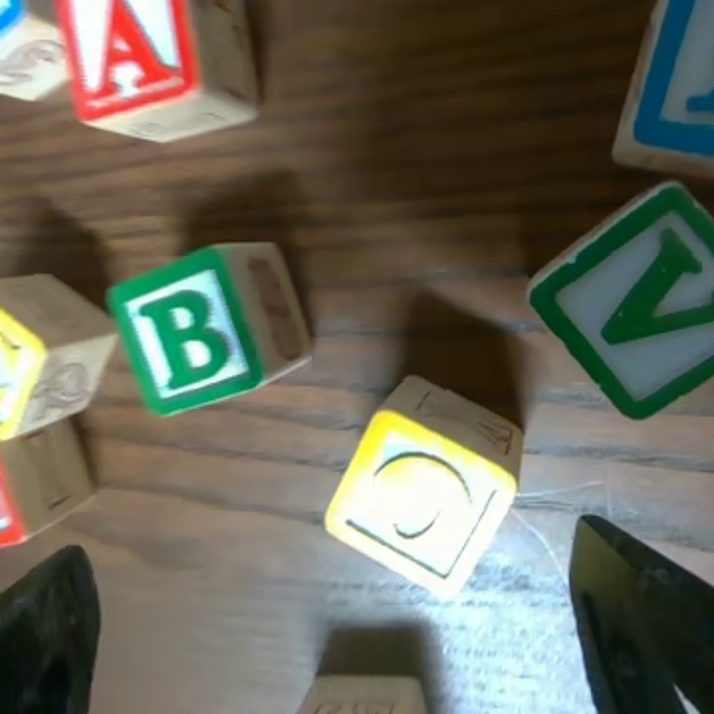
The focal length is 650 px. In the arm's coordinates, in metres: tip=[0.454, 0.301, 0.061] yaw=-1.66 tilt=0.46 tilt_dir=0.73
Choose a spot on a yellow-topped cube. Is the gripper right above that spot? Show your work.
Yellow-topped cube: pixel (423, 492)
Spot straight below the gripper: (371, 512)
Gap right in the image ≈ 0.010 m
Gap up in the image ≈ 0.006 m
Image right, in the arm's axes = (cos(yaw), sin(yaw)) = (cos(-1.66), sin(-1.66)) = (-0.089, -0.996)
Image up, in the arm's axes = (-sin(yaw), cos(yaw)) = (0.996, -0.089)
Move = gap right * image right + gap up * image up = 0.010 * (-0.089, -0.996) + 0.006 * (0.996, -0.089) = (0.005, -0.010) m
New position = tip + move = (0.454, 0.301) + (0.005, -0.010) = (0.459, 0.291) m
Distance to move = sqrt(0.005^2 + (-0.010)^2) = 0.011 m
Lined up (within 0.02 m)? 0.011 < 0.02, so yes
